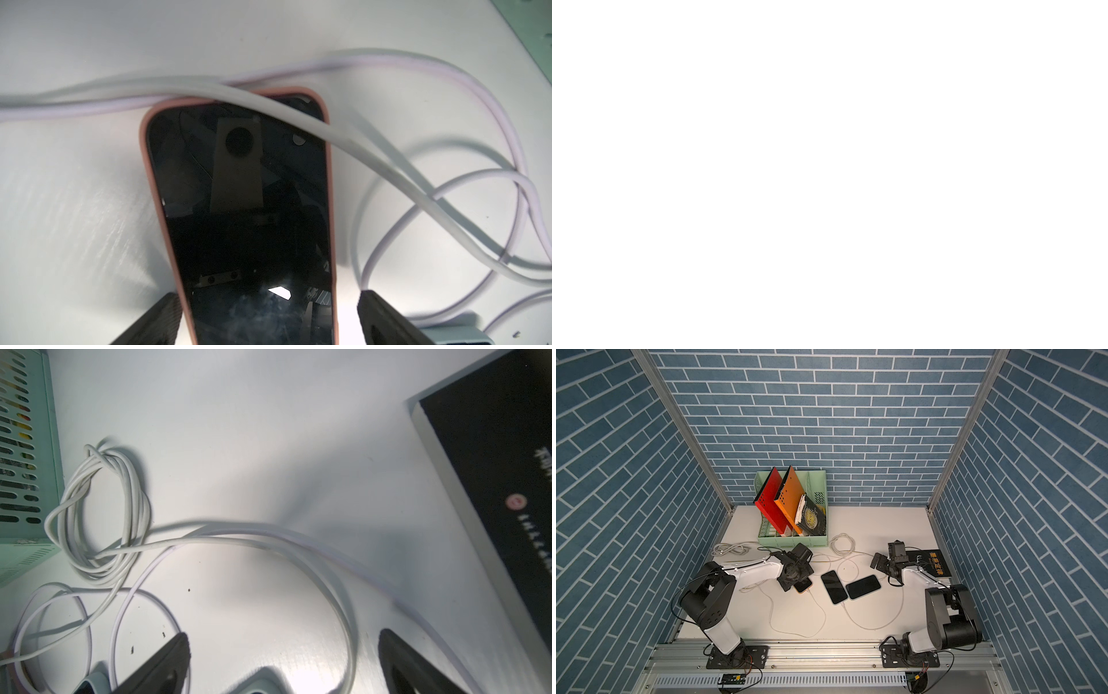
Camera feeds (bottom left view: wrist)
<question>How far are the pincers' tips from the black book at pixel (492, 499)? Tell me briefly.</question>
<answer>Around 119 mm to the black book at pixel (492, 499).</answer>
